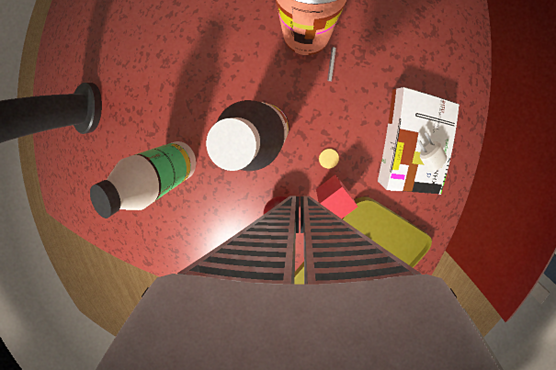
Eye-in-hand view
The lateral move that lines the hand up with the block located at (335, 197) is 4 centimetres to the right.
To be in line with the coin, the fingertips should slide 3 centimetres to the right.
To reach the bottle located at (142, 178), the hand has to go left.
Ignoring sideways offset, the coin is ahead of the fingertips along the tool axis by 13 centimetres.
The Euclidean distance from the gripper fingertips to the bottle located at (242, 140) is 5 centimetres.
